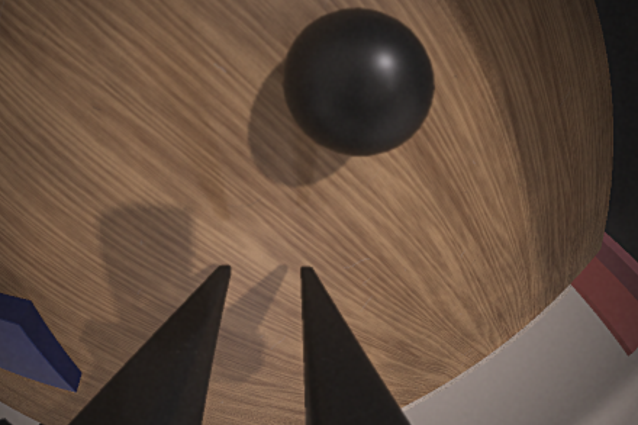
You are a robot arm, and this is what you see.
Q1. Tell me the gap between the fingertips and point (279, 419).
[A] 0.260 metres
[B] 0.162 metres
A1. [A]

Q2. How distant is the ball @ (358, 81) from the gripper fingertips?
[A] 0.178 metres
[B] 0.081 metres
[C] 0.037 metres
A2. [B]

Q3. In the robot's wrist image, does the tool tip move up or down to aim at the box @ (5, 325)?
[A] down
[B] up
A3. [A]

